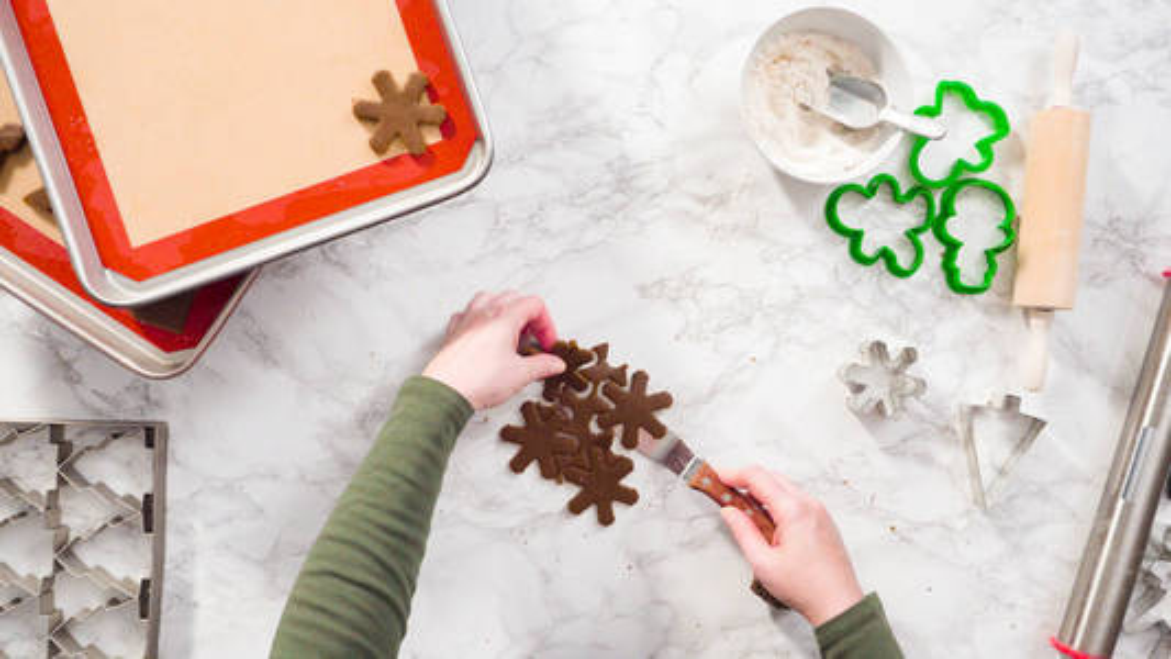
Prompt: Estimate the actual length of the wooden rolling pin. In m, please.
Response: 0.288 m

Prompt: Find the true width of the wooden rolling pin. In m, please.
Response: 0.046 m

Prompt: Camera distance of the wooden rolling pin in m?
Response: 0.849 m

